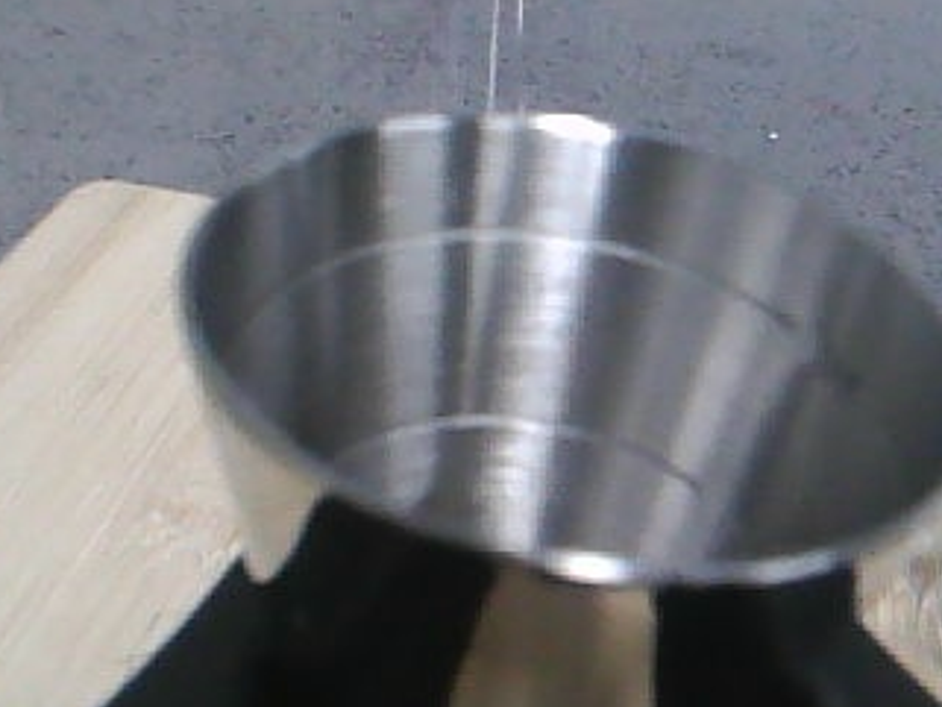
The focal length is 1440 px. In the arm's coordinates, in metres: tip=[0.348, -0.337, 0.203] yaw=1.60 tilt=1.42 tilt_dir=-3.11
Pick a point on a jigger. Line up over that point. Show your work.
Jigger: at (559, 385)
Where the gripper would land: (519, 623)
Gap right in the image ≈ 0.002 m
Gap up in the image ≈ 0.013 m
Image right, in the arm's axes = (cos(yaw), sin(yaw)) = (cos(1.60), sin(1.60)) = (-0.029, 1.000)
Image up, in the arm's axes = (-sin(yaw), cos(yaw)) = (-1.000, -0.029)
Move = gap right × image right + gap up × image up = 0.002 × (-0.029, 1.000) + 0.013 × (-1.000, -0.029) = (-0.013, 0.002) m
Goal = tip + move = (0.348, -0.337) + (-0.013, 0.002) = (0.335, -0.335) m
Length of the move = √((-0.013)² + 0.002²) = 0.013 m
Lined up before the move (within 0.02 m)? 0.013 < 0.02, so yes
